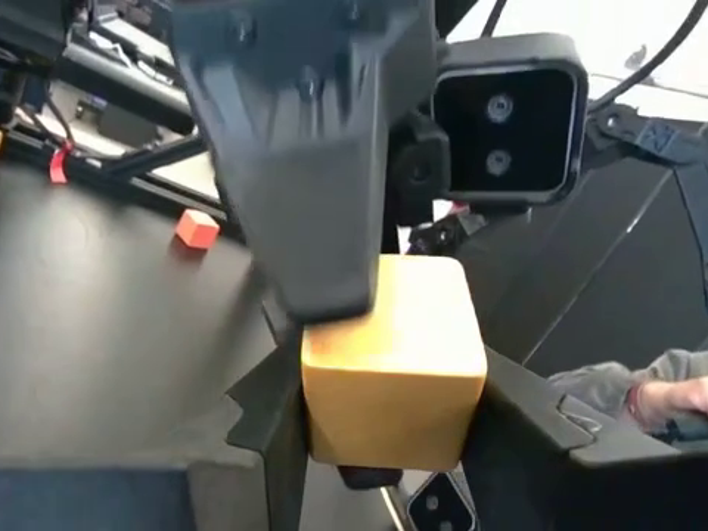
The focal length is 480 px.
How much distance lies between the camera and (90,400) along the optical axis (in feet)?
0.883

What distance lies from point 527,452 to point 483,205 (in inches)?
4.32

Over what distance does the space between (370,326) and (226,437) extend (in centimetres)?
2.6

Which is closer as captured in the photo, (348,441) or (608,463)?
(608,463)

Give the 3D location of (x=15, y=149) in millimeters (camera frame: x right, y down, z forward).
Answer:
(-353, -121, 482)

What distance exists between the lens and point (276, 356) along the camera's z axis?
0.300 ft

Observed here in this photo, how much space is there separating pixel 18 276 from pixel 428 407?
1.160 ft

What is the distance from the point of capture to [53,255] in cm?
36.9

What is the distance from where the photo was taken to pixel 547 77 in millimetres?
145

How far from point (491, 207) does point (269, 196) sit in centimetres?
11.0

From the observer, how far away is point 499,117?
0.498 feet

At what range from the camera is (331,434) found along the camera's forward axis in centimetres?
8.3

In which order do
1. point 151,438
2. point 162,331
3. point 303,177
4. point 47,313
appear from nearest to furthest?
1. point 303,177
2. point 151,438
3. point 47,313
4. point 162,331

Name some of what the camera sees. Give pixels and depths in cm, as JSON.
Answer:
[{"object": "plain yellow-orange cube", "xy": [393, 362], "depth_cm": 6.9}]

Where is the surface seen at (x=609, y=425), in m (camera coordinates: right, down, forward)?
(0.035, 0.022, 0.066)

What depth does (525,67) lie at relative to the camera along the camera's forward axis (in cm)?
14.5

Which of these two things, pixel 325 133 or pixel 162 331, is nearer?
pixel 325 133

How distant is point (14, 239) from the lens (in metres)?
0.359
